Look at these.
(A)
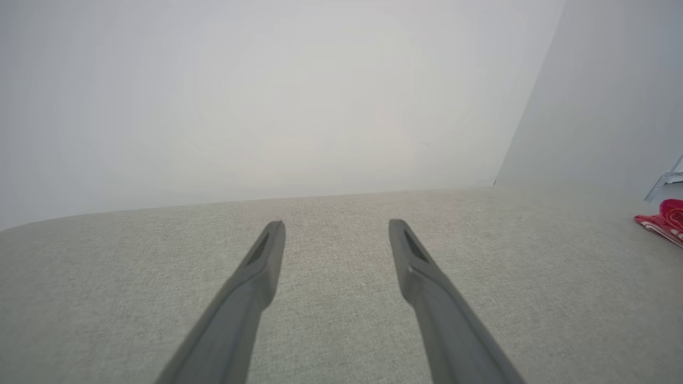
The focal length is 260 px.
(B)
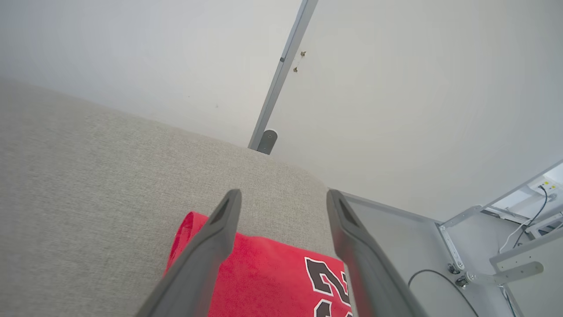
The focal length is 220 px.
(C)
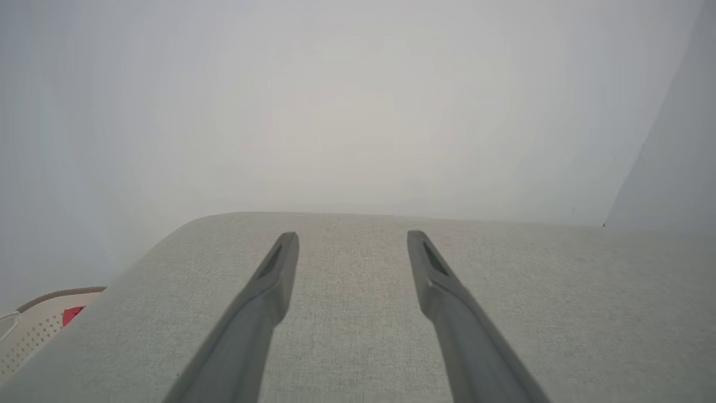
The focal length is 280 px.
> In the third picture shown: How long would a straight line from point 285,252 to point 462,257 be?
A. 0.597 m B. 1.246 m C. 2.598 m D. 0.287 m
D. 0.287 m
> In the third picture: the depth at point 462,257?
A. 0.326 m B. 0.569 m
A. 0.326 m
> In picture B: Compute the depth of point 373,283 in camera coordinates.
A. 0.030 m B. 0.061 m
B. 0.061 m
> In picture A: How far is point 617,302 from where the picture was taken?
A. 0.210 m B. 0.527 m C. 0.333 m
A. 0.210 m
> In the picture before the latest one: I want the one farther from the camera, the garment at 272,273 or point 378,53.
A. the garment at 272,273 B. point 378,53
B. point 378,53
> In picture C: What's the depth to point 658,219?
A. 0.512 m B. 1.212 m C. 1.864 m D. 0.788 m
A. 0.512 m
